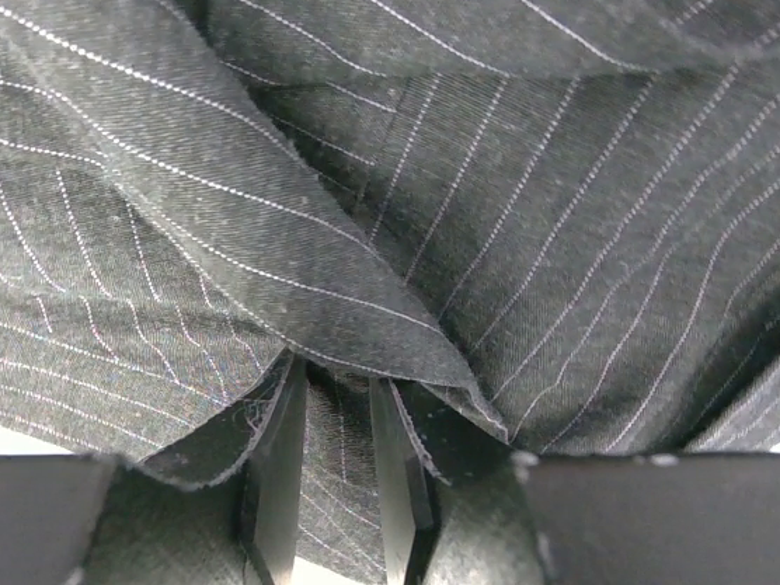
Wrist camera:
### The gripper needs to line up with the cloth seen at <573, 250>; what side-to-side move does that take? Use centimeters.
right: 5.2

